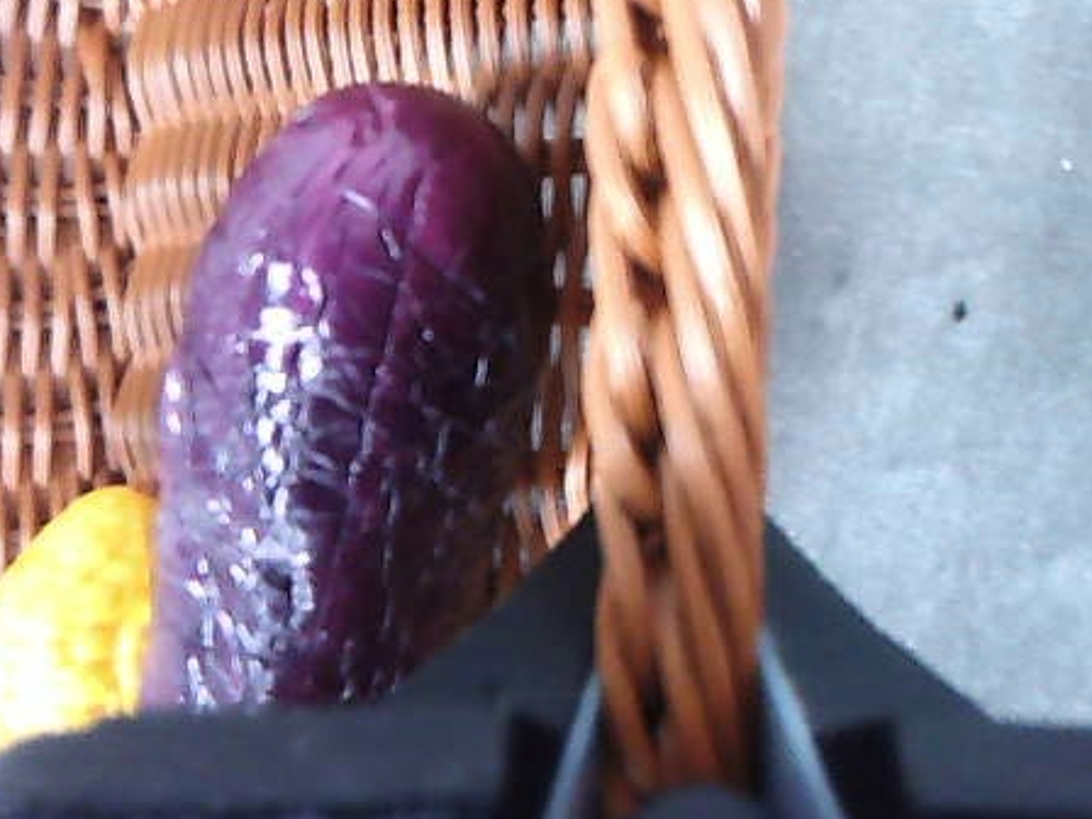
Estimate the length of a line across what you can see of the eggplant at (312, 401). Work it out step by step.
True size: about 4.8 cm
Endpoints: (167, 373), (526, 444)
Size in the image = sqrt((526 - 167)^2 + (444 - 373)^2) = 366 px
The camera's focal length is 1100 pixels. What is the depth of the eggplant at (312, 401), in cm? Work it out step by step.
Depth = focal length * true size / size in the image = 1100 * 4.8 / 366 = 14.4 cm
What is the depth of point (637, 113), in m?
0.09
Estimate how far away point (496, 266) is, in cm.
14.6
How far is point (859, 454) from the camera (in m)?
0.21
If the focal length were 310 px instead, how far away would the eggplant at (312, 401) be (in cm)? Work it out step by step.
Depth = focal length * true size / size in the image = 310 * 4.8 / 366 = 4.1 cm
